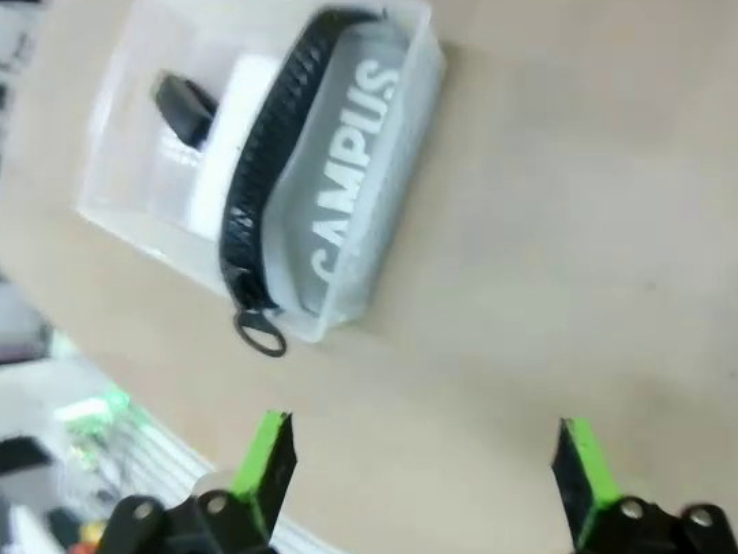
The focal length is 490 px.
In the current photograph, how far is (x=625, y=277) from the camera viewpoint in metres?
0.280

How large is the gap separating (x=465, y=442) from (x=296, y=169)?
215 mm

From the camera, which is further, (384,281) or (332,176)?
(384,281)

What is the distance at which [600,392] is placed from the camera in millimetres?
286

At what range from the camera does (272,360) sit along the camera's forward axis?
0.399 metres

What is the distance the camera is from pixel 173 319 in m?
0.452

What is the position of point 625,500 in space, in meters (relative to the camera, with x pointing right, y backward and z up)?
(0.056, -0.091, -0.050)

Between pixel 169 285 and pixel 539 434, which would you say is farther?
pixel 169 285

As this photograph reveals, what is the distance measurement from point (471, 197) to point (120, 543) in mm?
292

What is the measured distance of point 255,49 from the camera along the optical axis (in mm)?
400

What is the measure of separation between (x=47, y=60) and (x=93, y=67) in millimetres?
166

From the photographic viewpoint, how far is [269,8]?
32.7 centimetres

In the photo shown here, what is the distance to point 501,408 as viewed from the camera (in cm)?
31.6

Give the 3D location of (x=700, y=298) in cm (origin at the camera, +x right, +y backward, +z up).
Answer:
(20.6, -25.8, -1.3)

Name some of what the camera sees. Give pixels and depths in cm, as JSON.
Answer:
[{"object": "pouch", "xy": [347, 171], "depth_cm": 31.3}, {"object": "basket", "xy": [122, 142], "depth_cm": 41.0}]

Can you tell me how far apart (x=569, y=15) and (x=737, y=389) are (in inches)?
10.86

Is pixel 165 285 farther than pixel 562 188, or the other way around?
pixel 165 285

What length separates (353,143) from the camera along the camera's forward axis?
0.309 metres
